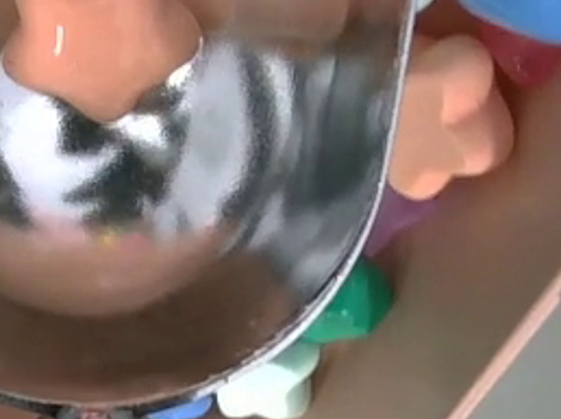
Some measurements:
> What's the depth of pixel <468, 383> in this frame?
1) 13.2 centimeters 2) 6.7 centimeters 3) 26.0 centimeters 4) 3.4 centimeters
1
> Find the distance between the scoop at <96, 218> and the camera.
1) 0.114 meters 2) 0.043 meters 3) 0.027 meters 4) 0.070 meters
1
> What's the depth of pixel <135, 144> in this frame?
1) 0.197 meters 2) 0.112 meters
2
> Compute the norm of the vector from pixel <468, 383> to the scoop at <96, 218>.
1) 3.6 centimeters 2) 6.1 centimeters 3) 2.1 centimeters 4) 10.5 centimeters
2
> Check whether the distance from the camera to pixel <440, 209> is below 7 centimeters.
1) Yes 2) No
2
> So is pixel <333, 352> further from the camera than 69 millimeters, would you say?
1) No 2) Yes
2
